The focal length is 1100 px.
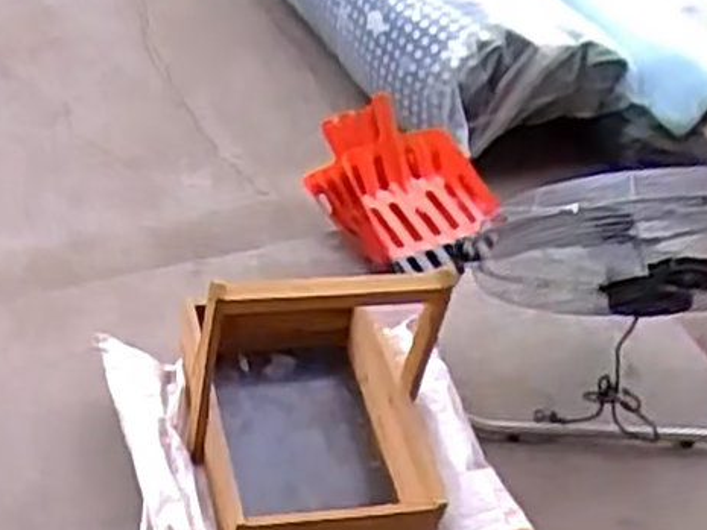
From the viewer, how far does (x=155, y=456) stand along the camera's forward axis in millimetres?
1628

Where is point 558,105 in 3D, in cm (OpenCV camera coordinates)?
(44.7, -35.1, 257.0)

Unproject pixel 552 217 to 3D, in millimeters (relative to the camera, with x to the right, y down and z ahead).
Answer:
(276, -64, 1618)

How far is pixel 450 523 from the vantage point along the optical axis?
156.6cm

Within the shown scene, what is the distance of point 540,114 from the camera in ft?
8.577

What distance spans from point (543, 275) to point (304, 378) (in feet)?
1.395

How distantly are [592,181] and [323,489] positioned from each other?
61.8 cm

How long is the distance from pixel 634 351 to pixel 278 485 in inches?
25.91

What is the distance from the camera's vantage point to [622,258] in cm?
169.0

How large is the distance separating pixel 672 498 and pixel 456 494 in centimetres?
37.4

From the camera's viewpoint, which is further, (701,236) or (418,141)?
(418,141)

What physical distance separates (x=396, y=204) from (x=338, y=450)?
28.63 inches

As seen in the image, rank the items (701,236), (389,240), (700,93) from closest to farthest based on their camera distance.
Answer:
(701,236)
(389,240)
(700,93)

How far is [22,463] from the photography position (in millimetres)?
1647

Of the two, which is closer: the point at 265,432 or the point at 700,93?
the point at 265,432

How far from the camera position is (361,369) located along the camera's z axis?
1.799 metres

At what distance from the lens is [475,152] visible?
268.1 centimetres

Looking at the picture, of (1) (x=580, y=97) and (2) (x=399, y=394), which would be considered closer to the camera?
(2) (x=399, y=394)

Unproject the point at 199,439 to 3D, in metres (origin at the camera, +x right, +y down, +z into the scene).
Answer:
(-0.237, 0.272, 1.687)

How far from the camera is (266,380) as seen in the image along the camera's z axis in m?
1.870

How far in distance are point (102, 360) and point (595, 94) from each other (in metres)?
1.360

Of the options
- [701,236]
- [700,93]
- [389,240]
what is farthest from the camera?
[700,93]

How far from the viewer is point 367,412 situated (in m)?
1.800
